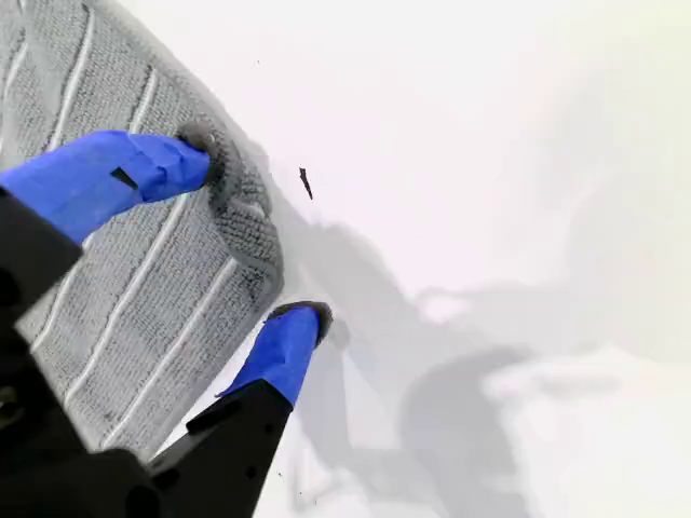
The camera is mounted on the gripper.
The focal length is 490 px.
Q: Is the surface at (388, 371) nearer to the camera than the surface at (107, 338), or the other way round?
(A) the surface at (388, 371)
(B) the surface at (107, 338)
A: (A) the surface at (388, 371)
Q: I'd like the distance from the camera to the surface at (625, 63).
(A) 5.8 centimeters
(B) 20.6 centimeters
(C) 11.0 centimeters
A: (C) 11.0 centimeters
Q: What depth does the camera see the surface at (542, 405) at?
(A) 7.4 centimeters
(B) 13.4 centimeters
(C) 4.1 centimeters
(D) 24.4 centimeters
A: (B) 13.4 centimeters
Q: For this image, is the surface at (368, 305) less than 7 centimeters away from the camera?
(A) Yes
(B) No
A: (B) No
